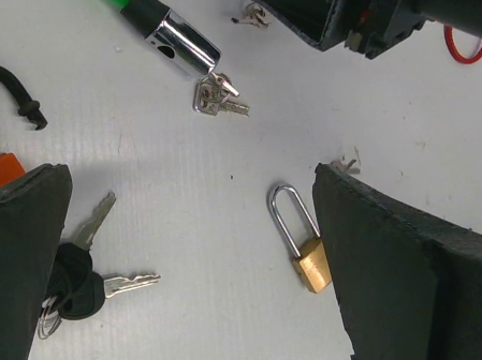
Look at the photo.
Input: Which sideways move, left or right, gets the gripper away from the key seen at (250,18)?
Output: Left
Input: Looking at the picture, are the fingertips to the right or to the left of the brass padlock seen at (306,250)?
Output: Left
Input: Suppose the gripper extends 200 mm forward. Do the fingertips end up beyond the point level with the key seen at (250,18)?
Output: Yes
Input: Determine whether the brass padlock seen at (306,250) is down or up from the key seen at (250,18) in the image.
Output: Down
